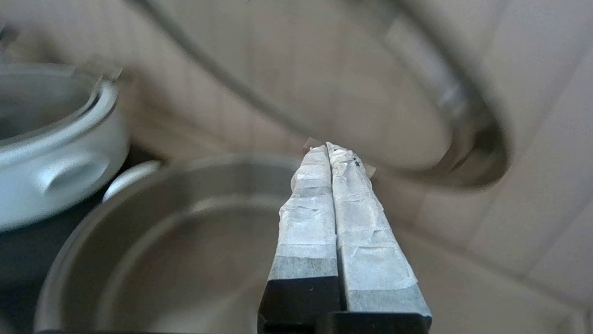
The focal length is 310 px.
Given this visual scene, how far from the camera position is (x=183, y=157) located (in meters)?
0.61

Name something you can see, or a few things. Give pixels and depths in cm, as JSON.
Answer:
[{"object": "lid", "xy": [332, 67], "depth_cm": 41.3}]

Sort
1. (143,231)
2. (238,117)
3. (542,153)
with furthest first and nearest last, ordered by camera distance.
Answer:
(238,117), (143,231), (542,153)

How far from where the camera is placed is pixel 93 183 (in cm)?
47.1

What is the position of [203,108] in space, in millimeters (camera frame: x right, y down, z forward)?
(-181, -114, 608)

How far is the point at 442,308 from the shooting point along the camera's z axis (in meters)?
0.37

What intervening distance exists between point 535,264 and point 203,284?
0.41 metres

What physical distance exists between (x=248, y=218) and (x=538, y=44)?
0.39m

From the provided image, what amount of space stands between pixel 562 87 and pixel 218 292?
41.9 cm

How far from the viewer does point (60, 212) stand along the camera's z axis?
18.54 inches

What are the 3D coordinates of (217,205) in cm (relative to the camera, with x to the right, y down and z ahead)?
(-11.4, 5.5, 45.0)

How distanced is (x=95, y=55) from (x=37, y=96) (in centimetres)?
19.1

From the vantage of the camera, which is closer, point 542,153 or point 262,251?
point 542,153

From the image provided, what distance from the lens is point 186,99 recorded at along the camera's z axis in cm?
62.2

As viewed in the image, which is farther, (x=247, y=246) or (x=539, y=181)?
(x=247, y=246)

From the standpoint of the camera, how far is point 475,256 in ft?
1.37

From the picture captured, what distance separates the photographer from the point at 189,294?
36.9cm

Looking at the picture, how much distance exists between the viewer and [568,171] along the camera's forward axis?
1.012 ft
